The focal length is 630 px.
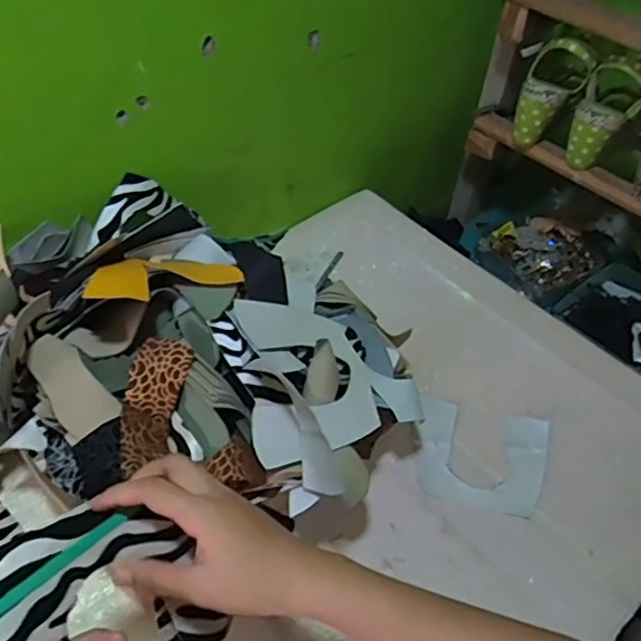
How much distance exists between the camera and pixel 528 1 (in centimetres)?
81.0

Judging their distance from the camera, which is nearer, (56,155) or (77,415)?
(77,415)

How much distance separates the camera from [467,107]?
3.307 feet

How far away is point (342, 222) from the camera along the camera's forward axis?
0.914 m

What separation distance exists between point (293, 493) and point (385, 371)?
6.71 inches

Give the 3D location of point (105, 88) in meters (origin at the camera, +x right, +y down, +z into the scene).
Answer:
(-0.201, -0.217, 0.579)

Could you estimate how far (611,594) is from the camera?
603mm

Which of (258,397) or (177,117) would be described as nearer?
(258,397)

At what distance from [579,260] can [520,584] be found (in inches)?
22.33

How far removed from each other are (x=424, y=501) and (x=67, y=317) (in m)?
0.392

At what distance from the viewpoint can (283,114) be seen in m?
0.761

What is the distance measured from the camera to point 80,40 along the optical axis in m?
0.536

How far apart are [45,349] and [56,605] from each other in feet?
0.801

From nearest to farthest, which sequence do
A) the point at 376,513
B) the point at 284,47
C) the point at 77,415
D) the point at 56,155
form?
the point at 77,415 → the point at 56,155 → the point at 376,513 → the point at 284,47

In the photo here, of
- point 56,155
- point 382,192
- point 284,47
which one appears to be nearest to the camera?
point 56,155

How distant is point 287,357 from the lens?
0.552m

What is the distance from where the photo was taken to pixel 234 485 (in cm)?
50.0

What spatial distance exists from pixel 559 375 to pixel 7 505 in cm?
62.3

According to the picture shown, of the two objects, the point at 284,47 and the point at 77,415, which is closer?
the point at 77,415

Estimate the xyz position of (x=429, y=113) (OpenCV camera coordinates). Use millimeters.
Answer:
(173, -329, 992)

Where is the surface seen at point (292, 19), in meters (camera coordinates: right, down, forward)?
(-0.031, -0.333, 0.686)

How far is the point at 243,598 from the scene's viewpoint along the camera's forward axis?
363 mm

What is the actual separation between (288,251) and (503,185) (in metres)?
0.590
